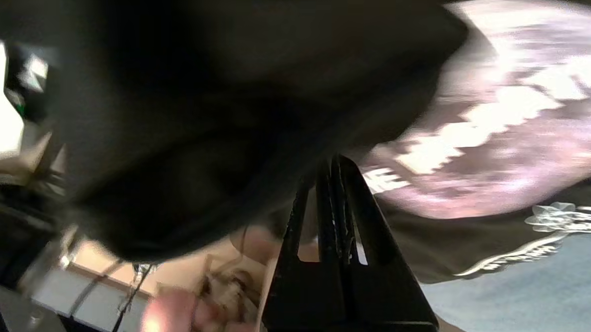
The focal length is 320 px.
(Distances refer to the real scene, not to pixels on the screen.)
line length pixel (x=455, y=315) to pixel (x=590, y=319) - 13.0 centimeters
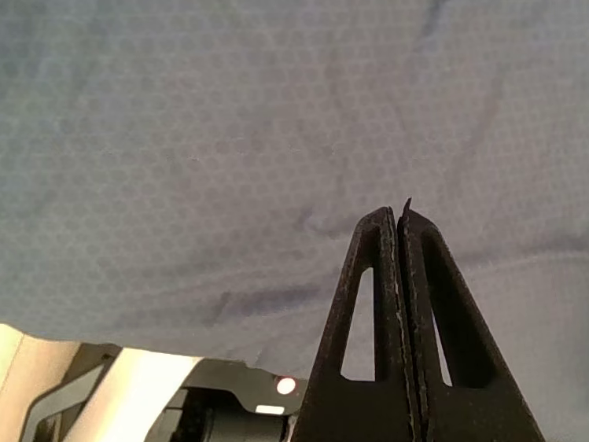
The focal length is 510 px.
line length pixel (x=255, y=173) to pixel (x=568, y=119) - 17.6 centimeters
